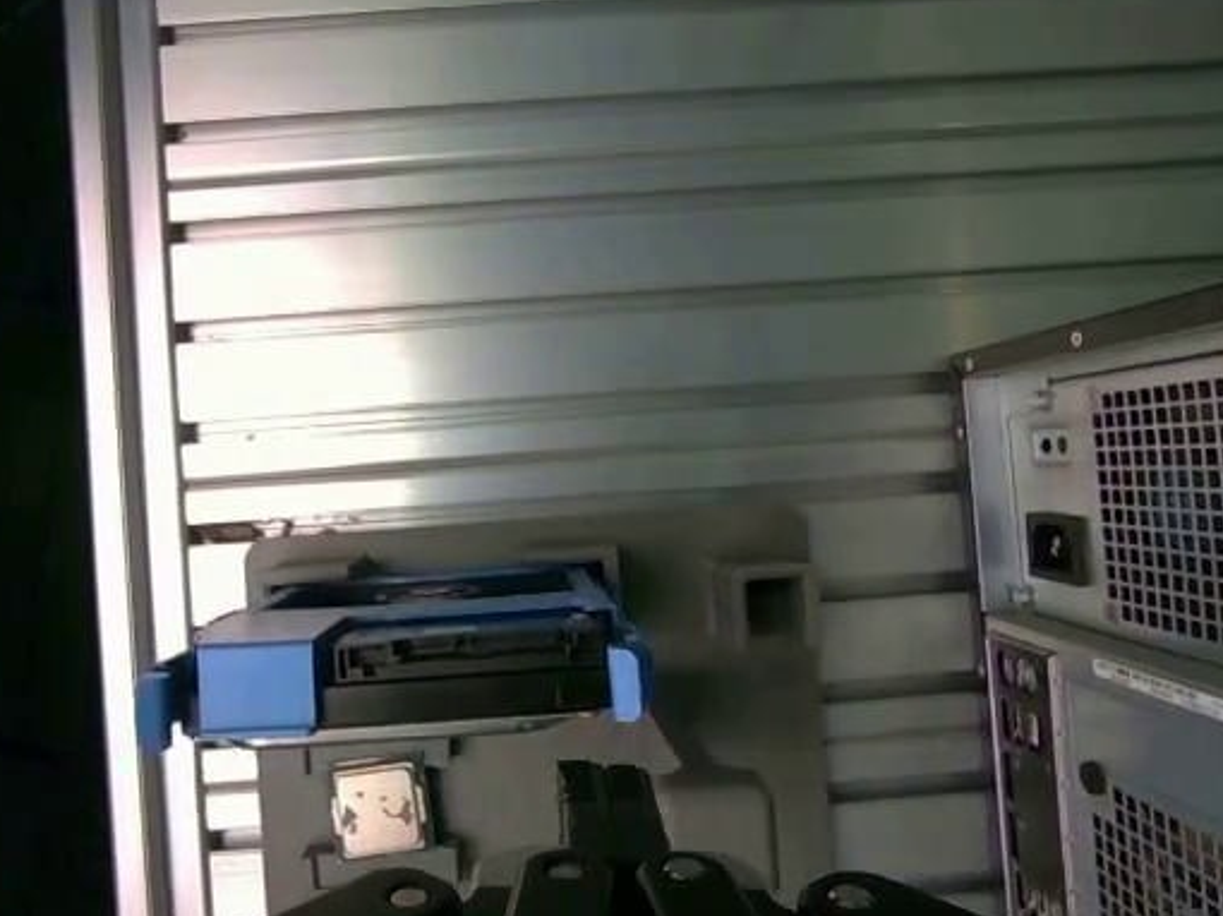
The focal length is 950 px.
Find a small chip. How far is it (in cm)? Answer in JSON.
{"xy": [372, 806], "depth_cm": 34.7}
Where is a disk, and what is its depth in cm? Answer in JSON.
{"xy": [408, 670], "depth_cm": 21.5}
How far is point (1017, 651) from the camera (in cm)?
33.5
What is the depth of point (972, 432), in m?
0.37
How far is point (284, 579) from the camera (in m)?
0.33
